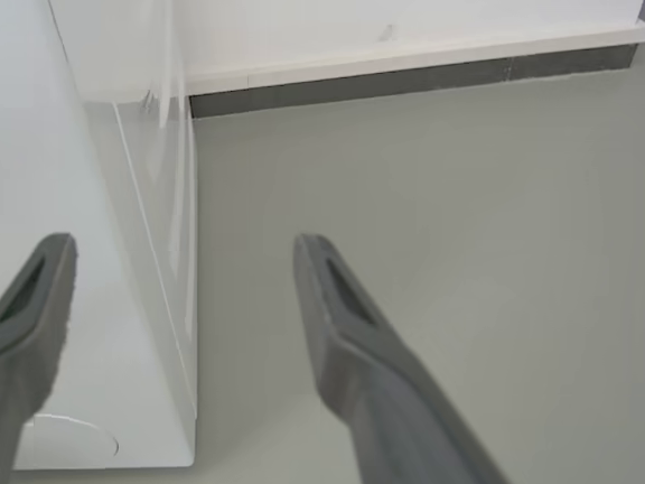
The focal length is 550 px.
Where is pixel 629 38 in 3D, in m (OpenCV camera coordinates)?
(0.440, -0.300, 0.927)

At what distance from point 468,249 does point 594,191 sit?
19.1cm

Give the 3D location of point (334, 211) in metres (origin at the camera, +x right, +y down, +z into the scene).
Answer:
(0.012, -0.042, 0.757)

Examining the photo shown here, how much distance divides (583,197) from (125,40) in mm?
628

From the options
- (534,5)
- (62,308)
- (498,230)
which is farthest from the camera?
(534,5)

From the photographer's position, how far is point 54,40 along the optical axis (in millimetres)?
193

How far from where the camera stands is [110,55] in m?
0.277

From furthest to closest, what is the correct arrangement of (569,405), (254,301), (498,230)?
(498,230) → (254,301) → (569,405)

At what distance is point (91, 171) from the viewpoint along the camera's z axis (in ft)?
0.781

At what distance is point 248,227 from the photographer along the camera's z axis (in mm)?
734

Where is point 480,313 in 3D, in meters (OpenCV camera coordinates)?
(0.161, 0.074, 0.651)

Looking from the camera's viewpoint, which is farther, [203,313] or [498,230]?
[498,230]

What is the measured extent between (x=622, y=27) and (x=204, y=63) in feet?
2.015

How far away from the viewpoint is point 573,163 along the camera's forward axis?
2.701 ft

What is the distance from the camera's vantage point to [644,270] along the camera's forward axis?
2.287ft

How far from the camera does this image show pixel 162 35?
52.1 cm

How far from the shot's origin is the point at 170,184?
482 millimetres

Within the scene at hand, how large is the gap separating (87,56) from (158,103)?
232mm

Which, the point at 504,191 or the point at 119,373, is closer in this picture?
the point at 119,373

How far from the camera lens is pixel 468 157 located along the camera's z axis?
0.832m

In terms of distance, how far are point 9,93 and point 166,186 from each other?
0.813 feet

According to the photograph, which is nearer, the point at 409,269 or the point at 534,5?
the point at 409,269

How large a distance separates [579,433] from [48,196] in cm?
51.0
